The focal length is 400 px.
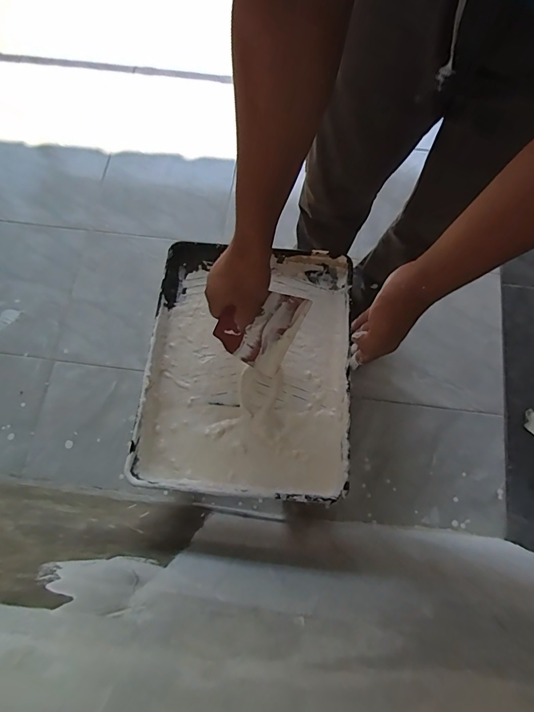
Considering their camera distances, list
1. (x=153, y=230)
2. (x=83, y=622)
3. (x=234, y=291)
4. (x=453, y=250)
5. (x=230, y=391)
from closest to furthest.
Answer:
(x=83, y=622)
(x=453, y=250)
(x=234, y=291)
(x=230, y=391)
(x=153, y=230)

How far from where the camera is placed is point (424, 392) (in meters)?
1.04

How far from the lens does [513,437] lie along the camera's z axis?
103.0 centimetres

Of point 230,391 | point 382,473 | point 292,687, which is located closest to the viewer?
point 292,687

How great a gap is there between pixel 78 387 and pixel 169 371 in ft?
1.92

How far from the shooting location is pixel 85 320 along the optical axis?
3.474 ft

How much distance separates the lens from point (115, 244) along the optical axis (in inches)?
43.70

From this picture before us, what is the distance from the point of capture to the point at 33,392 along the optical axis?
1.03 meters

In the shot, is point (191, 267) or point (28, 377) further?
point (28, 377)

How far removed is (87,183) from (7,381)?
61.4cm

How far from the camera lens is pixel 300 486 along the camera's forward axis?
0.54 m

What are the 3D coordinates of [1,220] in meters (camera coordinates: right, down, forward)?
(-0.782, -0.399, 1.164)

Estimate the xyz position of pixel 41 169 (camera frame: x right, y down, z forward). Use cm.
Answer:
(-68.2, -56.6, 119.8)

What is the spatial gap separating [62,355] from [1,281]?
1.002 feet

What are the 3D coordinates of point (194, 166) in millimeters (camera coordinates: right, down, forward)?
(-218, -569, 1186)

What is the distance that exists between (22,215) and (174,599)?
4.001ft

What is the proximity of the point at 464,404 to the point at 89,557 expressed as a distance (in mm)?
925

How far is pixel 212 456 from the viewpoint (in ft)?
1.80

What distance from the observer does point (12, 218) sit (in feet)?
3.82

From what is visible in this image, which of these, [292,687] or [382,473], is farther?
[382,473]

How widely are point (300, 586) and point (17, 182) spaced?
1341mm

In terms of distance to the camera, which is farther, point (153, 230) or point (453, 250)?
point (153, 230)

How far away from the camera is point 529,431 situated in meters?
1.04
